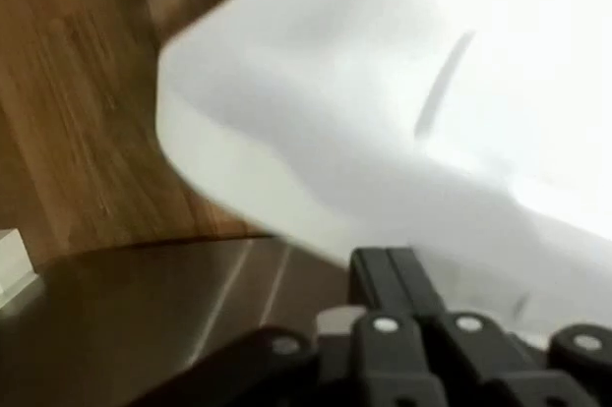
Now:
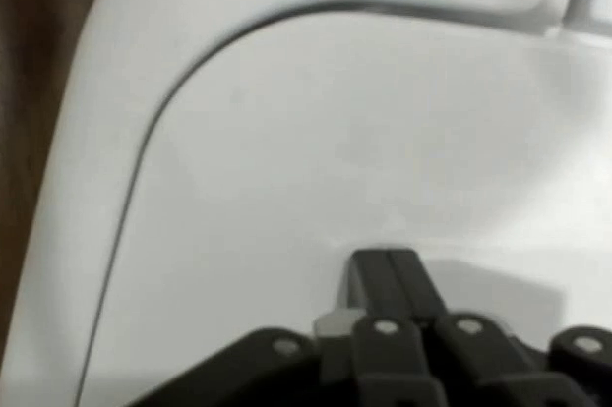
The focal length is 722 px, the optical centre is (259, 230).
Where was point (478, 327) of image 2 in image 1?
on the gripper
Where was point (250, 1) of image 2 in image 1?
out of view
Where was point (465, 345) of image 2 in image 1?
on the gripper
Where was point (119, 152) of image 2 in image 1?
out of view
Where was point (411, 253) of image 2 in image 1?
moved
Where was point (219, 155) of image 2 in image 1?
out of view
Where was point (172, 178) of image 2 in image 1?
out of view
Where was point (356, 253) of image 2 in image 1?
moved
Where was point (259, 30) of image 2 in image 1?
out of view
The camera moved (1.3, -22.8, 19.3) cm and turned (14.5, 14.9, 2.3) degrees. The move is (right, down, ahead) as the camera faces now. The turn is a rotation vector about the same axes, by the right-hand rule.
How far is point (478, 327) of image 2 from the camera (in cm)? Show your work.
Same point in image 1: it moves with the camera, so can't triangulate
Estimated depth ≈ 12.7 cm
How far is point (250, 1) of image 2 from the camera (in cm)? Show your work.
Same point in image 1: out of view, so can't triangulate
Estimated depth ≈ 15.4 cm
